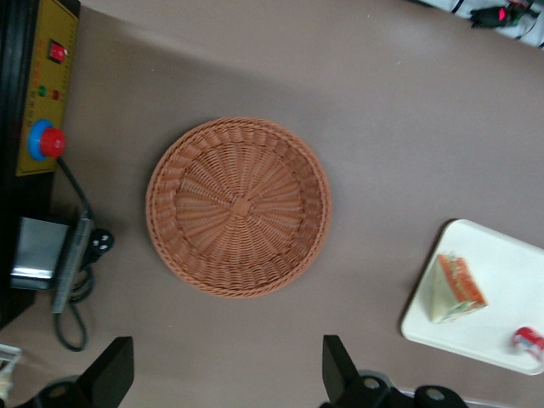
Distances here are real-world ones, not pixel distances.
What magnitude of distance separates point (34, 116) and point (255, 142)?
300mm

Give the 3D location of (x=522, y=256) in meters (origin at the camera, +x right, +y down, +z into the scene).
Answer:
(0.505, 0.098, 0.668)

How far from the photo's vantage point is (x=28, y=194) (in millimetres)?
454

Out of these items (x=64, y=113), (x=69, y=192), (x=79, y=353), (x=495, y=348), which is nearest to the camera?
(x=64, y=113)

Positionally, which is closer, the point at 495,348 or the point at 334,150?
the point at 334,150

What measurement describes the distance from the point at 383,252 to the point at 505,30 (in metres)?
0.45

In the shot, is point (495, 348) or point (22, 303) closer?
point (22, 303)

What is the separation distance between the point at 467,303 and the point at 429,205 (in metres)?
0.18

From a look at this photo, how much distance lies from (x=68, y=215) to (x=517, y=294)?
871 mm

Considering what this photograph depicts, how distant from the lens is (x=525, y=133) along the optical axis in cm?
61.9

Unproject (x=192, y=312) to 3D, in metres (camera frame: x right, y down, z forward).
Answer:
(-0.147, 0.188, 0.593)

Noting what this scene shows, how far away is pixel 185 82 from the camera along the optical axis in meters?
0.52

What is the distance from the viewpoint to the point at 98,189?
531 millimetres

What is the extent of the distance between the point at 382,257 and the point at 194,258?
1.138 ft

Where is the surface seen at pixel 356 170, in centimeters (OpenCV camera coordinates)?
(14.6, -6.7, 58.6)

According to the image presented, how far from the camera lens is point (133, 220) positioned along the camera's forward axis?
548 mm

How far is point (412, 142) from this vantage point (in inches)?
23.30

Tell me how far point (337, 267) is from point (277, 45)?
1.311ft

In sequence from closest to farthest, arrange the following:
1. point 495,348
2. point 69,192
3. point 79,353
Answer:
point 69,192 < point 79,353 < point 495,348

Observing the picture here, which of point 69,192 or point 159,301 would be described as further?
point 159,301

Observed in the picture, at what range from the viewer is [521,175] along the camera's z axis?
2.081 feet

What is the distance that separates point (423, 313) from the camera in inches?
25.89

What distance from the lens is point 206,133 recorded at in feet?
1.62
